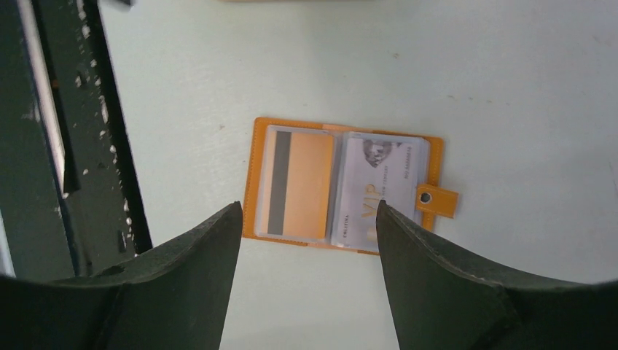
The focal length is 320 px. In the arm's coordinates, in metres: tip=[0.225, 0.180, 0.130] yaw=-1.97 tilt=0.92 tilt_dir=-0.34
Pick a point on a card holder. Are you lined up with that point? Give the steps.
Card holder: at (327, 168)
Spot straight below the gripper: (318, 199)
Offset right in the picture ~ 0.008 m
Offset up in the picture ~ 0.026 m
Picture right, in the arm's axes = (cos(yaw), sin(yaw)) = (cos(-1.97), sin(-1.97)) = (-0.389, -0.921)
Picture up, in the arm's axes = (-sin(yaw), cos(yaw)) = (0.921, -0.389)
Move = offset right * picture right + offset up * picture up = 0.008 * (-0.389, -0.921) + 0.026 * (0.921, -0.389) = (0.021, -0.017) m
Target = tip + move = (0.225, 0.180) + (0.021, -0.017) = (0.246, 0.163) m
Length of the move = sqrt(0.021**2 + (-0.017)**2) = 0.027 m
Lined up (within 0.02 m)? 0.027 >= 0.02, so no
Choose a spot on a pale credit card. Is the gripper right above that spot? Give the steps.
Pale credit card: at (382, 171)
Spot straight below the gripper: (318, 199)
Offset right in the picture ~ 0.052 m
Offset up in the picture ~ 0.023 m
Picture right, in the arm's axes = (cos(yaw), sin(yaw)) = (cos(-1.97), sin(-1.97)) = (-0.389, -0.921)
Picture up, in the arm's axes = (-sin(yaw), cos(yaw)) = (0.921, -0.389)
Move = offset right * picture right + offset up * picture up = 0.052 * (-0.389, -0.921) + 0.023 * (0.921, -0.389) = (0.001, -0.057) m
Target = tip + move = (0.225, 0.180) + (0.001, -0.057) = (0.226, 0.123) m
Length of the move = sqrt(0.001**2 + (-0.057)**2) = 0.057 m
Lined up (within 0.02 m)? 0.057 >= 0.02, so no
